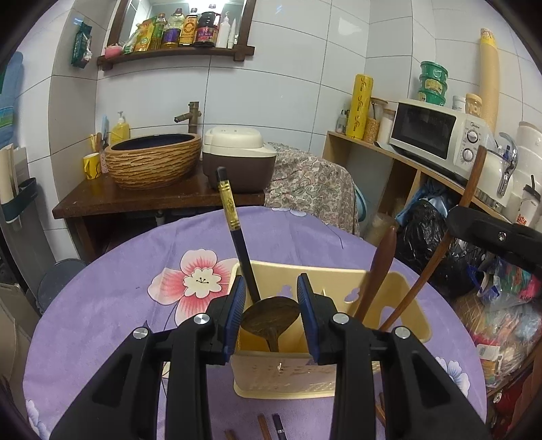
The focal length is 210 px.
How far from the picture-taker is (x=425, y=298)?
31.8 centimetres

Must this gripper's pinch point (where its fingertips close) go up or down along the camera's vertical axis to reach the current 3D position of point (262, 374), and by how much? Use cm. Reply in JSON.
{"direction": "down", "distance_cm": 6.6}

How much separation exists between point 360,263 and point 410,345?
14.37 inches

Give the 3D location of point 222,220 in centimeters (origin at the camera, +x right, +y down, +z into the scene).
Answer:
(-10.6, -1.4, 43.6)

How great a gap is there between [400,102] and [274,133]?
2.188 ft

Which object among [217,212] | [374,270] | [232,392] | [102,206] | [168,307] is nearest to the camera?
[374,270]

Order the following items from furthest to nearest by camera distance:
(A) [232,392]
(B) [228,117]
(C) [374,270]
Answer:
(B) [228,117] > (A) [232,392] > (C) [374,270]

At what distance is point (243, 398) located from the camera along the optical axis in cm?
17.0

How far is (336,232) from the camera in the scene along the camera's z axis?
1.558 ft

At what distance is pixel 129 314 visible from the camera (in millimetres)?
227

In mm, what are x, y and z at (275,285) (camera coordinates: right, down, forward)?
(3, 45, 155)

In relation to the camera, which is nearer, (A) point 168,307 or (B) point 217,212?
(A) point 168,307

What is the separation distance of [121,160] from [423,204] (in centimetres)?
98.0

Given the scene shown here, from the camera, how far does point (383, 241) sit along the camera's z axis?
0.138 metres

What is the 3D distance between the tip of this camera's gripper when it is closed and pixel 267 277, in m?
0.021

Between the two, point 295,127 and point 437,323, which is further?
point 295,127

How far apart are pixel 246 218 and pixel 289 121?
31.01 inches

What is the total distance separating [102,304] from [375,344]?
0.347 meters

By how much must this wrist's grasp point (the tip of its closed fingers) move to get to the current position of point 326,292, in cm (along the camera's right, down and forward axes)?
(4.5, 1.9, 3.0)

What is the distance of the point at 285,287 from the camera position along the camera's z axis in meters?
0.157

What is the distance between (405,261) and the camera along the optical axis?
61.5 cm

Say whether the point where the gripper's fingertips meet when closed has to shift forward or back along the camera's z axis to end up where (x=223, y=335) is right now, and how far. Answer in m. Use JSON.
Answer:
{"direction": "back", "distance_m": 0.057}

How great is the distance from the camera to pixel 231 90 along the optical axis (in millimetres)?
831

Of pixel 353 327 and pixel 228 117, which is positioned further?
pixel 228 117

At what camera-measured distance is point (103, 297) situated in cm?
23.3

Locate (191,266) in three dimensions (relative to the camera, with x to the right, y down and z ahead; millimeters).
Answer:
(-137, 68, 334)

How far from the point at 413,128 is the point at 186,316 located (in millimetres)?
990
